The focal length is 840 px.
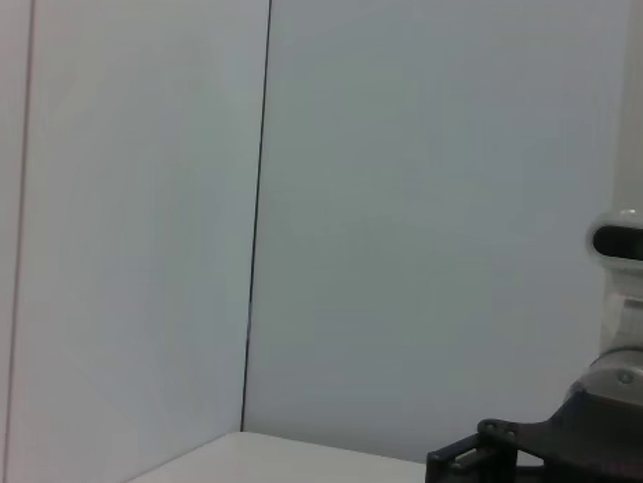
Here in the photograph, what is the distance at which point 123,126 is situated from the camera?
714 mm

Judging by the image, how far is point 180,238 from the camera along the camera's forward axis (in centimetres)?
81.7

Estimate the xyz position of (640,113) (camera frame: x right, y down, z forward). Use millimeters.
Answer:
(323, -130, 864)

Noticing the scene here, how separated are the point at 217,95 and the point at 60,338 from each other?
0.324 meters

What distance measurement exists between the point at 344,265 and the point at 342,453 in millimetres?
204

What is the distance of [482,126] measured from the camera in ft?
2.962

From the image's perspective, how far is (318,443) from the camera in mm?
944

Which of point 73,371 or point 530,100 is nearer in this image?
point 73,371

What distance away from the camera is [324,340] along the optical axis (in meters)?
0.947

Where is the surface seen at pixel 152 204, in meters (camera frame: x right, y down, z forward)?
(-0.154, -0.033, 0.765)

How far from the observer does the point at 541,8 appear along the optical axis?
888mm

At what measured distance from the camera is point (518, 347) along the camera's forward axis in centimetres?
89.3

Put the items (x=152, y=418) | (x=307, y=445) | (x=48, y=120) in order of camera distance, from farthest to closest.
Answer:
(x=307, y=445) > (x=152, y=418) > (x=48, y=120)

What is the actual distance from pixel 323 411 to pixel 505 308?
0.233m

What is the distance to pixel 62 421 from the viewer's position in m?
0.669

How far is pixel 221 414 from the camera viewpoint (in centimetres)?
92.7

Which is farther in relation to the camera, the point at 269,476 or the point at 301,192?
the point at 301,192

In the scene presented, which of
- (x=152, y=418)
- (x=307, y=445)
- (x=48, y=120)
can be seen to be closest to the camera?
(x=48, y=120)

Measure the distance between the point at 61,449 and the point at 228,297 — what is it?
29.2 cm

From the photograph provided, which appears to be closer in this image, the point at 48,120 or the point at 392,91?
the point at 48,120

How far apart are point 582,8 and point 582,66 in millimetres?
60

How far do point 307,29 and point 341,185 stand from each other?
182 millimetres

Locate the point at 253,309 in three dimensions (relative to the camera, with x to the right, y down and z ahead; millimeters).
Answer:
(-79, 79, 970)
